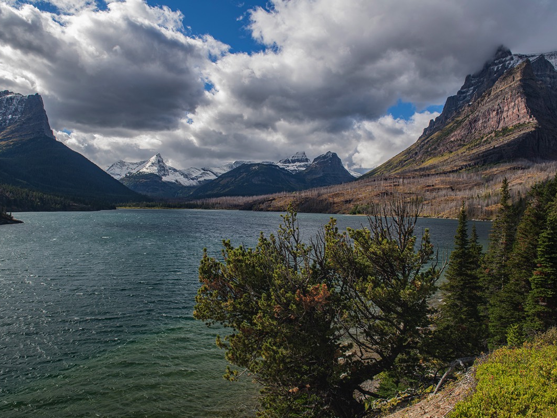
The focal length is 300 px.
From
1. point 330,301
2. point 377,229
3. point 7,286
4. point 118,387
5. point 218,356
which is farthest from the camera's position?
point 7,286

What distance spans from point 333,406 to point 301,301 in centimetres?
769

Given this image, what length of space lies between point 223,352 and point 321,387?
655 inches

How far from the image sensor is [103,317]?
1527 inches

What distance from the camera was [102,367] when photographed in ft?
91.6

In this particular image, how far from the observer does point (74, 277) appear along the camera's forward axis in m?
56.7

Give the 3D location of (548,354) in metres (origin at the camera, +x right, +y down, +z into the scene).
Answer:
(13.84, 7.47, 15.17)

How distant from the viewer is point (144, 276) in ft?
192

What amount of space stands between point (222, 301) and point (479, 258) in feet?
104

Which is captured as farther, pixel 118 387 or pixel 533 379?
pixel 118 387

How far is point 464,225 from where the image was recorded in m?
35.5

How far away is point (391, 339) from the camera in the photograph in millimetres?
18364

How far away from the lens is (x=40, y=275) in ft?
187

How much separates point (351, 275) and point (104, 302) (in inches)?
1570

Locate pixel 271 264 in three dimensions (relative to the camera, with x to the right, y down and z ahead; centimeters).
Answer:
(-47, 366, 1961)

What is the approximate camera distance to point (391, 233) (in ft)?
69.3

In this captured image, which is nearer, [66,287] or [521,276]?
[521,276]

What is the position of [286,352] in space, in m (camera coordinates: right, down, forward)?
(0.47, 8.11, 16.76)

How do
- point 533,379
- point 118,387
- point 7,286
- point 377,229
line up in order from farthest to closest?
point 7,286 > point 118,387 > point 377,229 > point 533,379

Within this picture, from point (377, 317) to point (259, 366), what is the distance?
25.3ft

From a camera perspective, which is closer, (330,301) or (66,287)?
(330,301)

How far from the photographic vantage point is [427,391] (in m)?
18.4

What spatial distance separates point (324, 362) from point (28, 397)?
23663 mm
